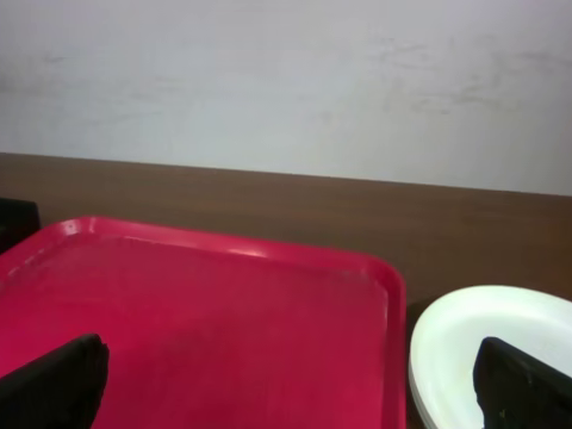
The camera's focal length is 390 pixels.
> Check: the red tray located at (248, 327) lies to the left of the end effector?
yep
> tcp to the red tray located at (248, 327) along the approach axis, how far
Tell me briefly.
19.3 centimetres ahead.
> Is the white plate located at (558, 331) sitting left or right of the fingertips? Tell me briefly.
Right, judging by the image.
> Report the depth value at the white plate located at (558, 331). Tell me briefly.
Approximately 31.2 centimetres.
